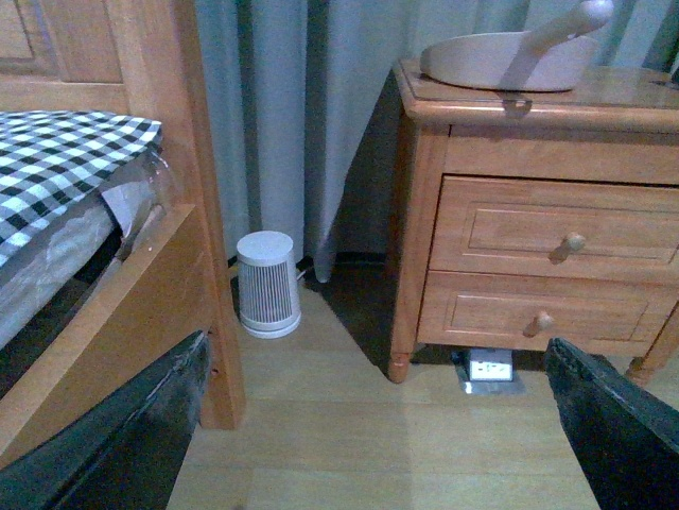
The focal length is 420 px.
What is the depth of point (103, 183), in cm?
34.9
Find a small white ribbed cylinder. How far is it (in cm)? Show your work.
Location: (265, 283)
Edge pixels: (267, 230), (272, 337)
Apparent size = √((272 − 267)² + (337 − 230)²) = 107 px
Real size ≈ 22.3 cm
Depth = focal length × real size ÷ apparent size = 420 × 22.3 ÷ 107 = 87.5 cm
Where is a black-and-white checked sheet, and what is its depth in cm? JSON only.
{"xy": [64, 159], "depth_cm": 30.7}
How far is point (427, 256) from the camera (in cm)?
62.3
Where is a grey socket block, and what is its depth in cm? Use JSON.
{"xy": [489, 370], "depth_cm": 75.9}
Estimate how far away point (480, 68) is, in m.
0.545
